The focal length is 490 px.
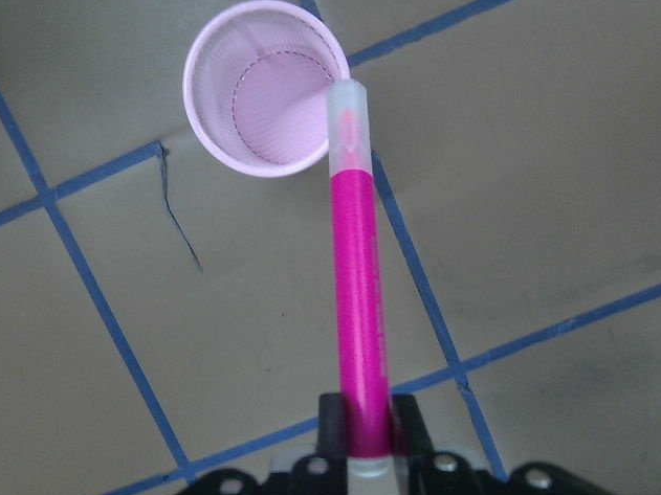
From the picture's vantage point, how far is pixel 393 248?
37.0 cm

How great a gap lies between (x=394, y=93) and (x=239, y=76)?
0.11m

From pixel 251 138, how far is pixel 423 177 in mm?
128

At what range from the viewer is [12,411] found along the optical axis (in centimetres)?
40.5

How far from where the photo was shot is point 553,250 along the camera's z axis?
365 mm

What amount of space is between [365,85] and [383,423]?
261 millimetres

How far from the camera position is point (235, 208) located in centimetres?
36.8

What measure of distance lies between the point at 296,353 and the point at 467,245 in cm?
15.7

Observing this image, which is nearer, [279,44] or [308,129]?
[279,44]

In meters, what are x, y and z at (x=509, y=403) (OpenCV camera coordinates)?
(0.144, 0.125, 0.390)

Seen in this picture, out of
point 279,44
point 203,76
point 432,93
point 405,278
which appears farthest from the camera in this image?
point 405,278

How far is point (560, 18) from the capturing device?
33.6 centimetres

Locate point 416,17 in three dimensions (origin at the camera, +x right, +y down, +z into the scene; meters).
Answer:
(0.060, -0.160, 0.339)

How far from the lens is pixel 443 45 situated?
0.34 meters

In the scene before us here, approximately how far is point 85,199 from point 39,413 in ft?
0.62

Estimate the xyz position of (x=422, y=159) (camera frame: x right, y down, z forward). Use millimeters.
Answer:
(67, -64, 357)

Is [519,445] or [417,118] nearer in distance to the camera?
[417,118]

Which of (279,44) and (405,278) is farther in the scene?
(405,278)

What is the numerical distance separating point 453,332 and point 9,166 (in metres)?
0.36

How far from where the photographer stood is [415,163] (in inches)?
14.07

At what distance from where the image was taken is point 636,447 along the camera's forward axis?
393 mm

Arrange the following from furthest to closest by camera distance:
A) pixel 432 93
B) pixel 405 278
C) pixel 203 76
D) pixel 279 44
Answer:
pixel 405 278 → pixel 432 93 → pixel 279 44 → pixel 203 76

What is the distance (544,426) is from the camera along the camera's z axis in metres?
0.39
